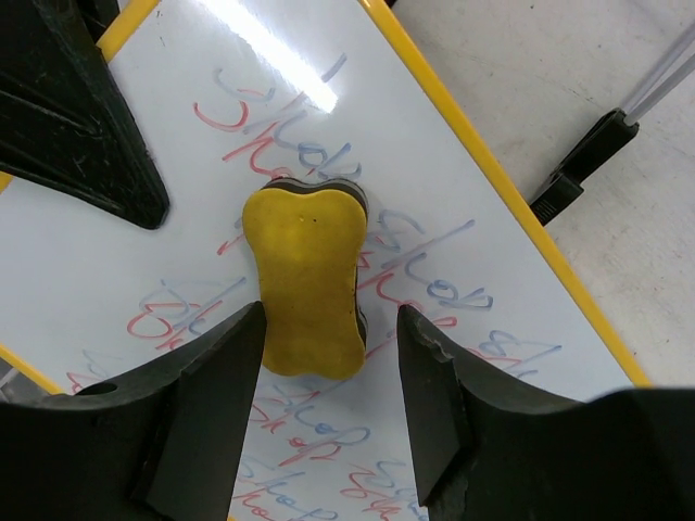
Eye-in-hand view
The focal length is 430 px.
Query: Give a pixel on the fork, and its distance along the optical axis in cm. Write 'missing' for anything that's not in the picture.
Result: missing
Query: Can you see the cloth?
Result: no
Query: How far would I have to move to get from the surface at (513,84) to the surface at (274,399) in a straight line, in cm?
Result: 21.4
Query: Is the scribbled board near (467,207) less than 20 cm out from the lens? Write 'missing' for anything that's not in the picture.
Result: yes
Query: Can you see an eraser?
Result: yes
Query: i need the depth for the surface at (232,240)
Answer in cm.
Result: 15.8
